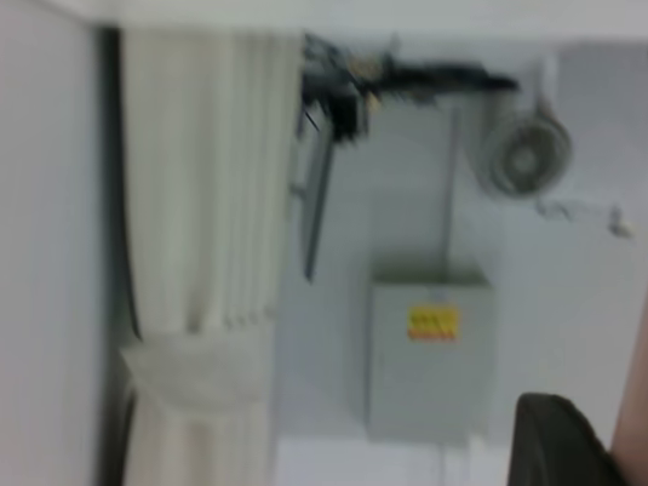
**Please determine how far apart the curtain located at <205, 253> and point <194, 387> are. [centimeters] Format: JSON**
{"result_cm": 16.0}

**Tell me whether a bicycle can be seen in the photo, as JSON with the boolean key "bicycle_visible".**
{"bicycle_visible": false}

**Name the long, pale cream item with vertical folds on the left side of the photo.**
It looks like a curtain.

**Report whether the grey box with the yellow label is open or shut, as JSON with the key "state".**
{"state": "shut"}

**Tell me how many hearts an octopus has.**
An octopus has three hearts.

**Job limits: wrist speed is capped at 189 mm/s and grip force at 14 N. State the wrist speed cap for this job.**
189 mm/s

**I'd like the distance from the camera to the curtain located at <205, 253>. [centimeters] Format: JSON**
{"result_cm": 80.9}

